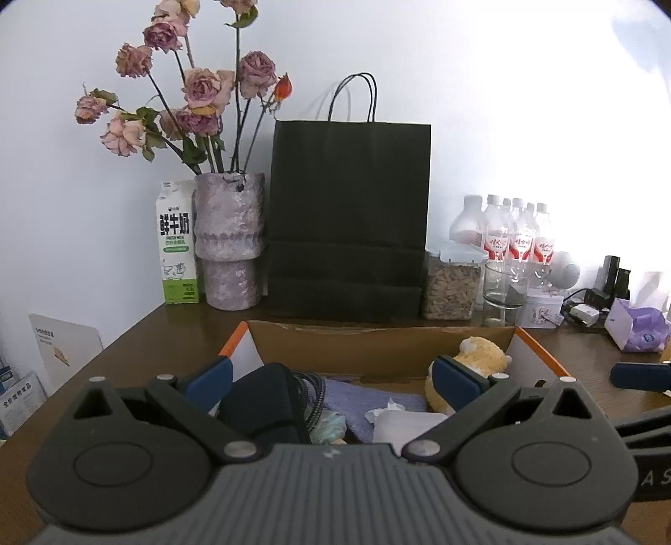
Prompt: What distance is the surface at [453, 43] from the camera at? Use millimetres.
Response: Approximately 467 mm.

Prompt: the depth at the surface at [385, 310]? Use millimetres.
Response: Estimated at 518 mm.

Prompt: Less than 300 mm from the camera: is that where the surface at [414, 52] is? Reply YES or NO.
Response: NO

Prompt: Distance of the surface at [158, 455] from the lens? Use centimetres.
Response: Estimated at 5.0 cm.

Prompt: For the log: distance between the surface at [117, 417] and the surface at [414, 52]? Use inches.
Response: ~26.7 in

